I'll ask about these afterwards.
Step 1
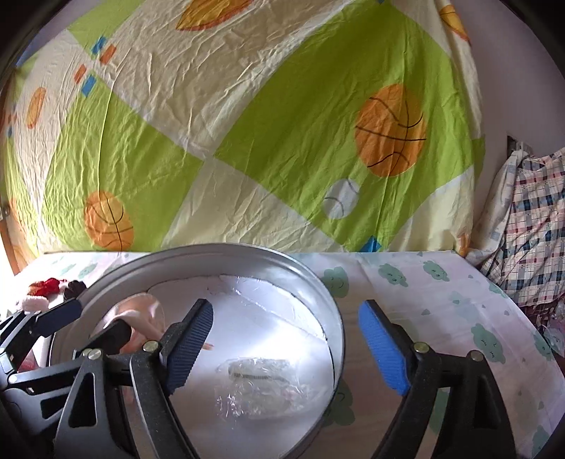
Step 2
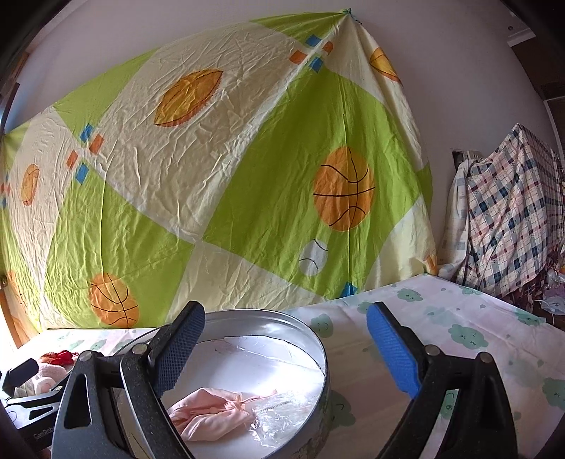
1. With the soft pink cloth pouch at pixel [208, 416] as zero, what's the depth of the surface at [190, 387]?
Around 6.7 cm
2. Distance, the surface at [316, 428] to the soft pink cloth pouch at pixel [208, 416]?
Around 10.5 cm
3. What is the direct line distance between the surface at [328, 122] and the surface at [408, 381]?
Around 44.3 cm
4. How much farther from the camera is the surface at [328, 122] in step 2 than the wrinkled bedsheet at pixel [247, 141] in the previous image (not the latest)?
8.8 cm
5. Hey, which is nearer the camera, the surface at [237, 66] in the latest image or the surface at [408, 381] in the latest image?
The surface at [408, 381] in the latest image
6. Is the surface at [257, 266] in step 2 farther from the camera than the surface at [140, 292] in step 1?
Yes
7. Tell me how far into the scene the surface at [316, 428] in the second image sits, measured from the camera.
Around 11.7 cm
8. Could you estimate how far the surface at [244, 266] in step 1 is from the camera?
Around 27.6 cm
